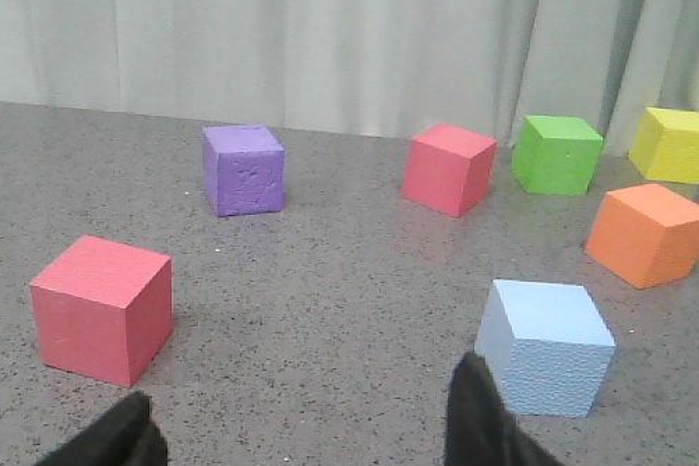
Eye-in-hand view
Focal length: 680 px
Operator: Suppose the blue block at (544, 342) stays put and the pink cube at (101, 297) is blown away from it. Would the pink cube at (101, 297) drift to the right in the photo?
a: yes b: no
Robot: b
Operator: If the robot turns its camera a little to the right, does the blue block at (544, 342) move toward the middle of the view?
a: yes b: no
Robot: a
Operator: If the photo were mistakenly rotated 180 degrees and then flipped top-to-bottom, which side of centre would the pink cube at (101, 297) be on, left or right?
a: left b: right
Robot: b
